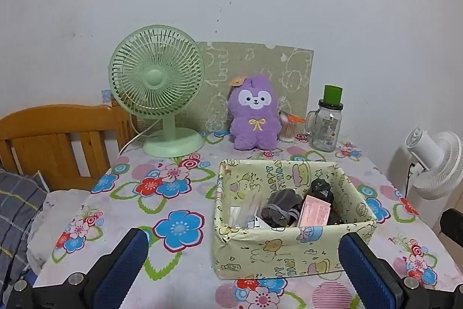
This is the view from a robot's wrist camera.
**Question:** With the photo rotated by one half turn, is the green fan to the right or left of the green lid?
(A) right
(B) left
**Answer:** A

**Question:** Suppose the green fan leans over sideways onto the purple plush toy. Which side of the green fan should be propped, left or right, camera's view?
(A) left
(B) right
**Answer:** B

**Question:** If the image were mirrored left-to-right, which side would the green lid be on relative to the purple plush toy, left or right?
(A) left
(B) right
**Answer:** A

**Question:** Does `assert z(the purple plush toy) >= z(the green fan)` pass, with z the distance along the camera's optical axis?
(A) no
(B) yes
**Answer:** B

